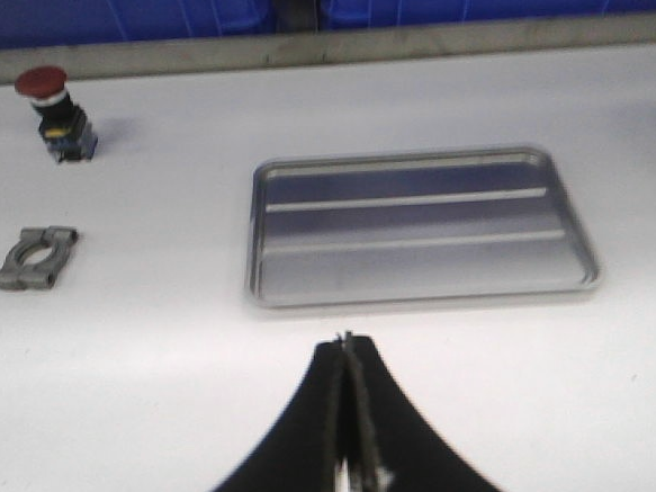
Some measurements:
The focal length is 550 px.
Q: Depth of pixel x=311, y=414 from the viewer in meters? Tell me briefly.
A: It's roughly 0.084 m from the lens.
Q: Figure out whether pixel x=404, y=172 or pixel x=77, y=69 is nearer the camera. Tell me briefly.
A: Pixel x=404, y=172 is closest.
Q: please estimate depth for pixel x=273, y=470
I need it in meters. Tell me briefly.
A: That's 0.071 m.
